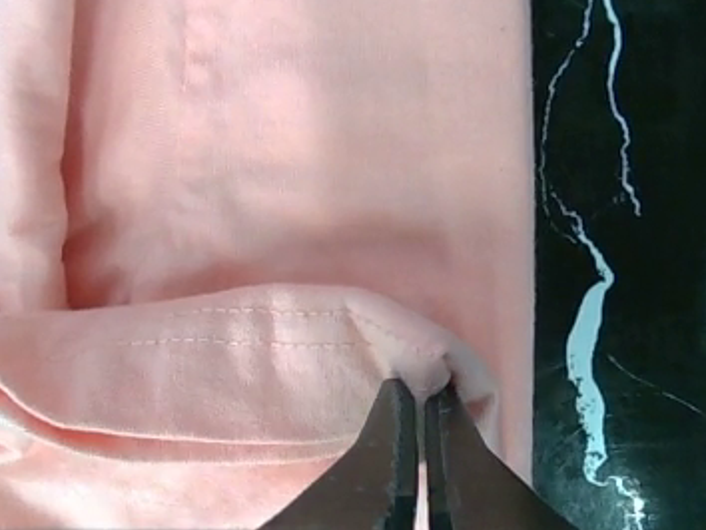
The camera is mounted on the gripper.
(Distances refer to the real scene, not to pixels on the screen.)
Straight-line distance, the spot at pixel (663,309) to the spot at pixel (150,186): 11.6 cm.
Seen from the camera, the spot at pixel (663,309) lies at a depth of 16.0 cm.
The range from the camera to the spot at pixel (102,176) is 18.4 cm.
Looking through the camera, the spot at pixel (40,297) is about 18.7 cm away.
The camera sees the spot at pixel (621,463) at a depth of 17.1 cm.
